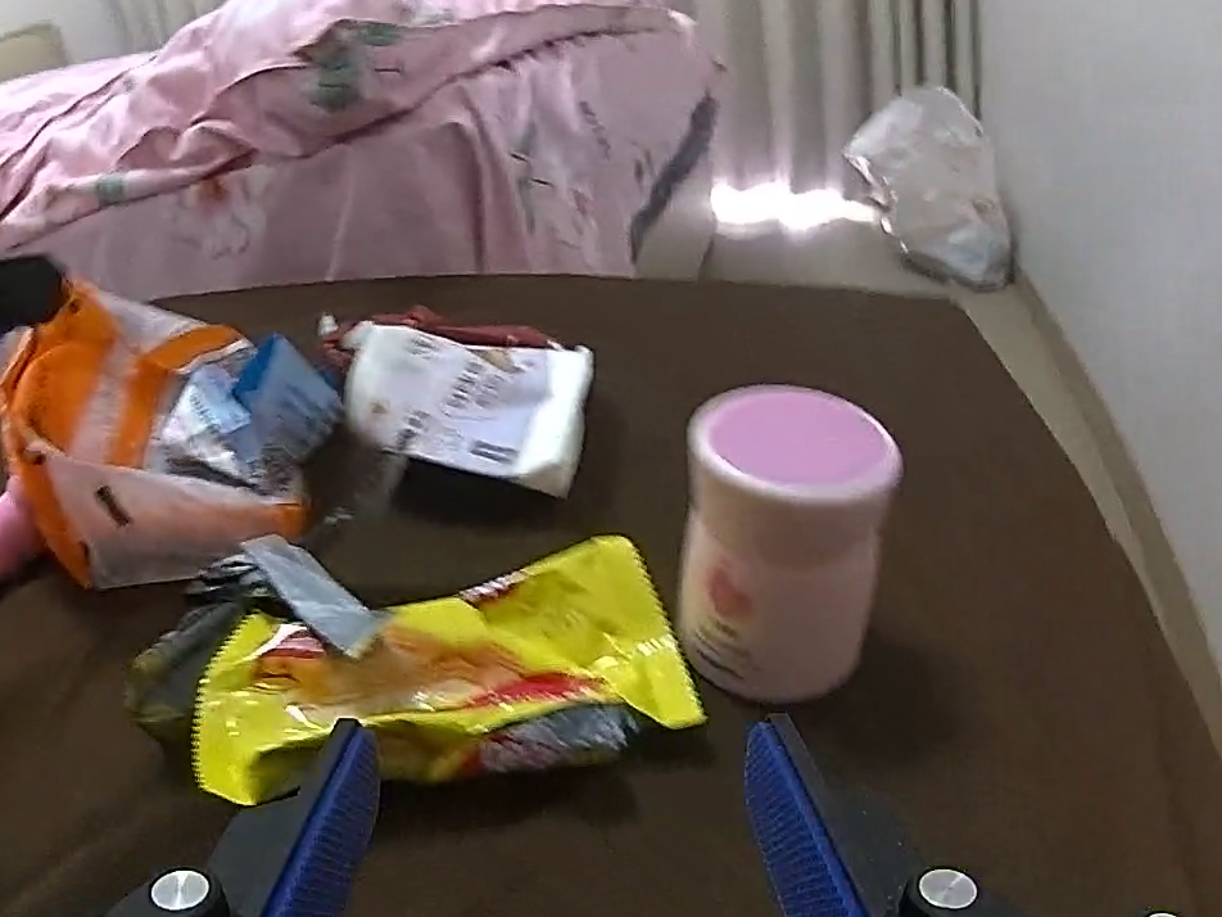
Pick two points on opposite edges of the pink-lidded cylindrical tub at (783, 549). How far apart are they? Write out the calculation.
Physical size ≈ 5.0 cm
Edge pixels: (682, 538), (881, 551)
Size in pixels = √((881 − 682)² + (551 − 538)²) = 199 px
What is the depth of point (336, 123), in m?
0.452
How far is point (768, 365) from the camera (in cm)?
35.2
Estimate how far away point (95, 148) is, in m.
0.543
